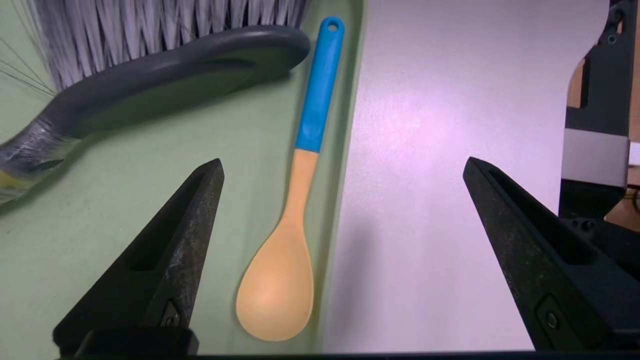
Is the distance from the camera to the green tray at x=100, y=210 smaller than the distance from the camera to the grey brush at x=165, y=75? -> No
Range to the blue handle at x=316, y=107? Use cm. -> 18.6 cm
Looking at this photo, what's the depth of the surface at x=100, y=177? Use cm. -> 18.4 cm
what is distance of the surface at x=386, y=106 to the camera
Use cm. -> 20.1 cm
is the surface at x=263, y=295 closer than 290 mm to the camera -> Yes
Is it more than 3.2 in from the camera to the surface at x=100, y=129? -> Yes
